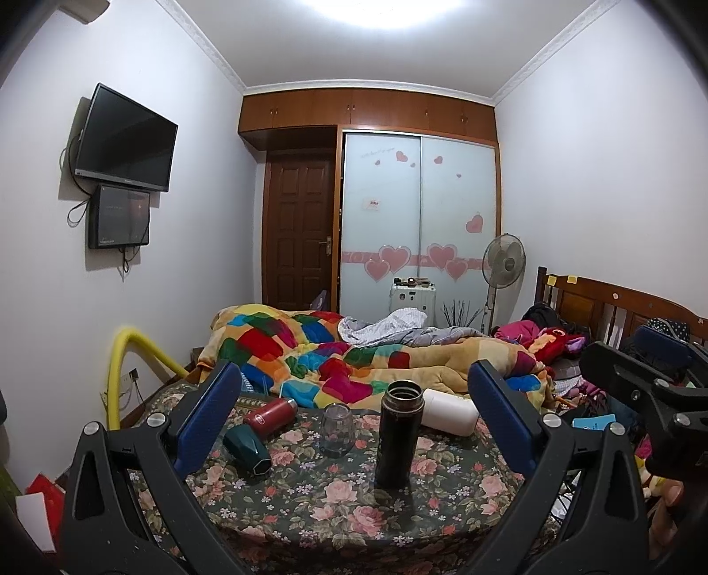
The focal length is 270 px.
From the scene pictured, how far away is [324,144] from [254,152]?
813mm

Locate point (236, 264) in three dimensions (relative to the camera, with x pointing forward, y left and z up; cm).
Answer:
(256.7, 119.9, 21.1)

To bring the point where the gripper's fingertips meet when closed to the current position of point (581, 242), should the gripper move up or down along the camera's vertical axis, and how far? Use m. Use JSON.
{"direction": "up", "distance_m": 0.287}

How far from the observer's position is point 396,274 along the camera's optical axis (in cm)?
242.8

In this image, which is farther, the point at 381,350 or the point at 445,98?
the point at 445,98

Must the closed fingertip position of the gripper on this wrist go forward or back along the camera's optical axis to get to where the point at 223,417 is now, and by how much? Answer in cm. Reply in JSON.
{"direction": "back", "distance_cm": 3.5}

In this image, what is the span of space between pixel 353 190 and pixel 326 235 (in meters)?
0.762

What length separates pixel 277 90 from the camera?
209.5 cm

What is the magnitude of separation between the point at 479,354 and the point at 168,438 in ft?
3.188

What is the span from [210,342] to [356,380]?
0.623 m

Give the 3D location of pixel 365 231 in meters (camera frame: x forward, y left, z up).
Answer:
(2.389, -0.098, 0.476)

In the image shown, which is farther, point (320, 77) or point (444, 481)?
point (320, 77)

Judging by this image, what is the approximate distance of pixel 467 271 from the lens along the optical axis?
238.4cm

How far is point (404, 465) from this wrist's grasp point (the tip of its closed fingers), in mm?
357

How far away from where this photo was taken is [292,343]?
3.664 feet

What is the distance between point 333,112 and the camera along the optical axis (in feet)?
7.109

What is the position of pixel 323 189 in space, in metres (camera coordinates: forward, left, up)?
(2.895, 0.351, 1.071)

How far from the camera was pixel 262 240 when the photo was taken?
118.48 inches

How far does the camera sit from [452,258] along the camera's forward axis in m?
2.379

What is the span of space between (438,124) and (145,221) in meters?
2.474

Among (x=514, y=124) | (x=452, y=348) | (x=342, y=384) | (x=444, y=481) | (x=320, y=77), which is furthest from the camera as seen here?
(x=320, y=77)

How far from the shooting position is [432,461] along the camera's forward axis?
0.433 meters

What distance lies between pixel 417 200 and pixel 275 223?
1.611 m

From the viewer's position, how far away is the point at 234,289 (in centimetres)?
256.5

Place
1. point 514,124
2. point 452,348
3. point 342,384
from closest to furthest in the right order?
1. point 342,384
2. point 452,348
3. point 514,124

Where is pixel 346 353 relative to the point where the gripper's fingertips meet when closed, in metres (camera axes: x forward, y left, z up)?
(0.963, 0.033, -0.246)

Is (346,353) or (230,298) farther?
(230,298)
